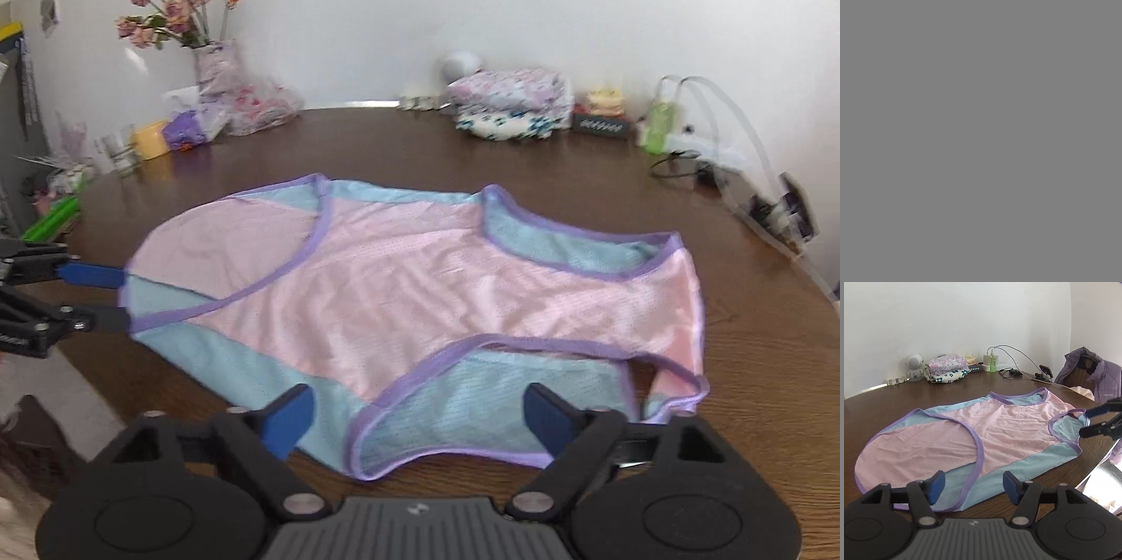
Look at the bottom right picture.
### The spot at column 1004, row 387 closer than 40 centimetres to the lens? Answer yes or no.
No

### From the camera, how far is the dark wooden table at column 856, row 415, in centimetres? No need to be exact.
Approximately 41 centimetres.

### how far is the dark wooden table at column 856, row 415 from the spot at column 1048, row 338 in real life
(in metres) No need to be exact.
Best guess: 1.31 metres.

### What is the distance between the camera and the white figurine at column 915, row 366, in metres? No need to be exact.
0.68 metres, roughly.

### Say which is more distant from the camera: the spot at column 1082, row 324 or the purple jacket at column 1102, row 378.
The spot at column 1082, row 324 is deeper.

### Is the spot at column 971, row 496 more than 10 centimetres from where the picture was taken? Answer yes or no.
Yes

